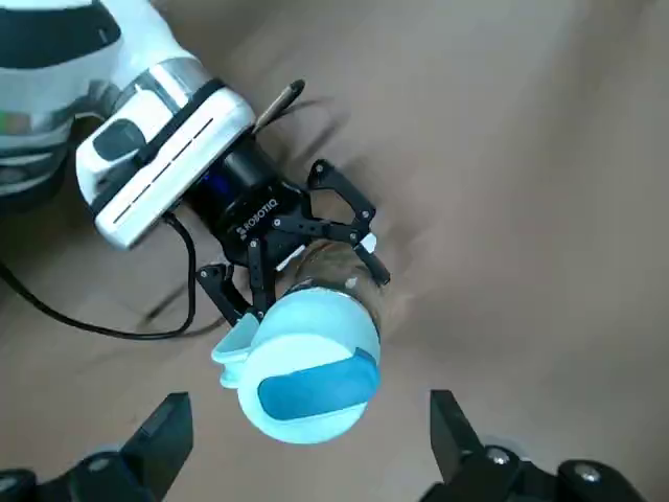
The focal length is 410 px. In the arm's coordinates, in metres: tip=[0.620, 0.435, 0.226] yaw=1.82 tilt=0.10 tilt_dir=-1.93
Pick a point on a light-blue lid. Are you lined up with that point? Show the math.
Light-blue lid: at (308, 366)
Where the gripper would land: (320, 375)
Gap right in the image: about -0.005 m
Gap up in the image: about 0.003 m
Image right, in the arm's axes = (cos(yaw), sin(yaw)) = (cos(1.82), sin(1.82)) = (-0.247, 0.969)
Image up, in the arm's axes = (-sin(yaw), cos(yaw)) = (-0.969, -0.247)
Move = gap right * image right + gap up * image up = -0.005 * (-0.247, 0.969) + 0.003 * (-0.969, -0.247) = (-0.002, -0.006) m
New position = tip + move = (0.620, 0.435) + (-0.002, -0.006) = (0.618, 0.429) m
Distance to move = sqrt((-0.002)^2 + (-0.006)^2) = 0.006 m
Lined up (within 0.02 m)? 0.006 < 0.02, so yes
